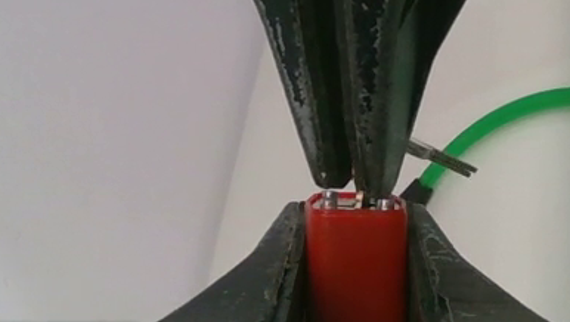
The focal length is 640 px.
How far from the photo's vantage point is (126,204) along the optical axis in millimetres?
818

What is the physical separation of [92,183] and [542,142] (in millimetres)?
564

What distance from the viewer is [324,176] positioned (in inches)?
4.53

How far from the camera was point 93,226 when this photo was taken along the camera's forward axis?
0.794m

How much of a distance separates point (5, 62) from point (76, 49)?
3.26 inches

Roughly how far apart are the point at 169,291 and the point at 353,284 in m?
0.742

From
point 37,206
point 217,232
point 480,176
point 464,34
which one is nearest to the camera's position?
point 480,176

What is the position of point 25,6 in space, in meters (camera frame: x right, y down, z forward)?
(-0.310, -0.188, 0.807)

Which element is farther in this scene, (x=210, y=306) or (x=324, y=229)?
(x=324, y=229)

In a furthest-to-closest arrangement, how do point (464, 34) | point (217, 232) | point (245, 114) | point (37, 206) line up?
point (245, 114) → point (217, 232) → point (37, 206) → point (464, 34)

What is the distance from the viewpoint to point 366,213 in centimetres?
10.8

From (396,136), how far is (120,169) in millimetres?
748

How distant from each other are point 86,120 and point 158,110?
9.4 centimetres

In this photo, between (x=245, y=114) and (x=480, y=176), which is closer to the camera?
(x=480, y=176)

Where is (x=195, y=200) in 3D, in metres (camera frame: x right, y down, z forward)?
(-0.114, 0.051, 0.863)

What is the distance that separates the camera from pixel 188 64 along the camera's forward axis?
90.0 centimetres

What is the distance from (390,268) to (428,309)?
0.021m

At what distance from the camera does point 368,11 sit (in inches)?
3.51

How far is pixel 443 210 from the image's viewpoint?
1.569ft

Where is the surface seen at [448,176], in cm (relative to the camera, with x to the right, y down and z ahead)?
(12.8, 1.2, 48.5)

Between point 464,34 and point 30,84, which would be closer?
point 464,34

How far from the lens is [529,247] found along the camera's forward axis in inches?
15.50

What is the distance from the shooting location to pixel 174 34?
0.899m
